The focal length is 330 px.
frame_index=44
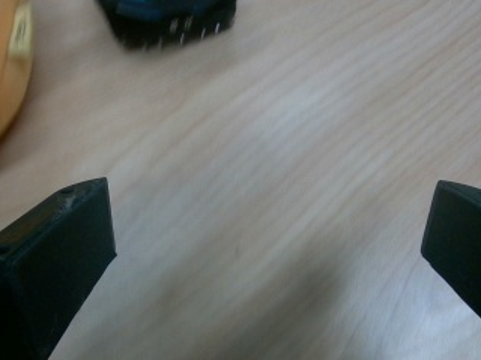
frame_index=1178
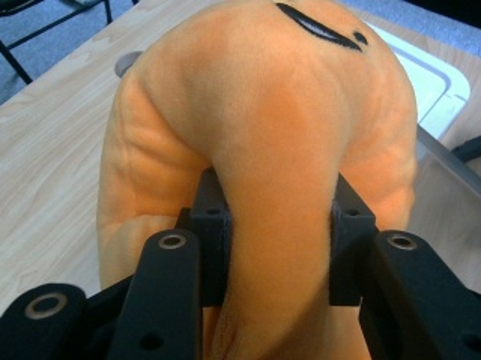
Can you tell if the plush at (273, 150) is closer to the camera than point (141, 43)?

Yes

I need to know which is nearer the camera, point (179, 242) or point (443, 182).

Point (179, 242)

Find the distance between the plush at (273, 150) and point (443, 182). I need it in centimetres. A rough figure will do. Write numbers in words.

Thirty centimetres

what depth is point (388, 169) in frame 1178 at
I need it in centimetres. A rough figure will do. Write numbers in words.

Twelve centimetres

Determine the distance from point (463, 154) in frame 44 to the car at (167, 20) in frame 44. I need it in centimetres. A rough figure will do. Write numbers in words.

Fifteen centimetres

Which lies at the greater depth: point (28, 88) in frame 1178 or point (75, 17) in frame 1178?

Point (75, 17) in frame 1178

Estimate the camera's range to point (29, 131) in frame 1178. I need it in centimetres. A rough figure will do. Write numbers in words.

Thirty-six centimetres

